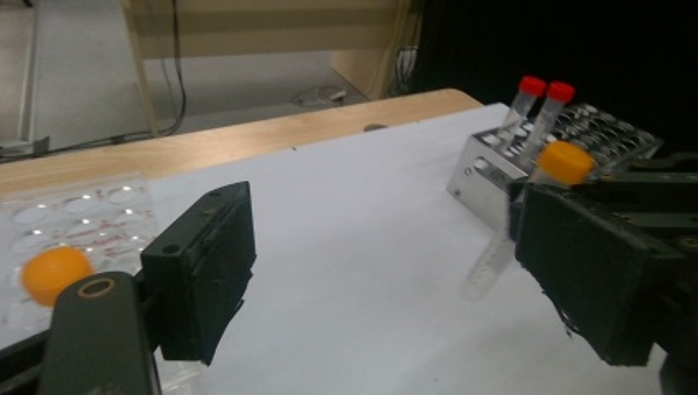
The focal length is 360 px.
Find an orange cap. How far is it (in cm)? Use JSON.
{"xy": [565, 160], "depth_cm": 15.7}
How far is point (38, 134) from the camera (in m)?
1.416
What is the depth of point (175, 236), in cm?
7.1
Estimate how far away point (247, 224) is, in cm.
9.2
